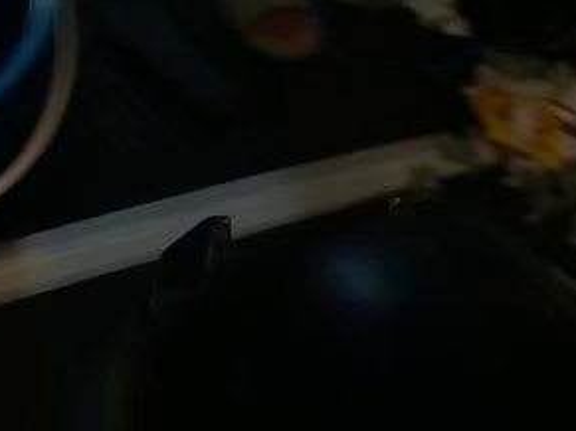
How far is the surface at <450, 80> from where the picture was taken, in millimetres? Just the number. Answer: 954
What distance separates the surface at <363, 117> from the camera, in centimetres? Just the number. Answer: 90.2
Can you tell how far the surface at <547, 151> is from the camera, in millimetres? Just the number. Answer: 901
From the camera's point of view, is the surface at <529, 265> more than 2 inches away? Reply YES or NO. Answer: YES
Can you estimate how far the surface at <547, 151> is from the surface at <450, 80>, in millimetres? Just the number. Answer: 140
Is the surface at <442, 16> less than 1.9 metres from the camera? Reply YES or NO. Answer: YES
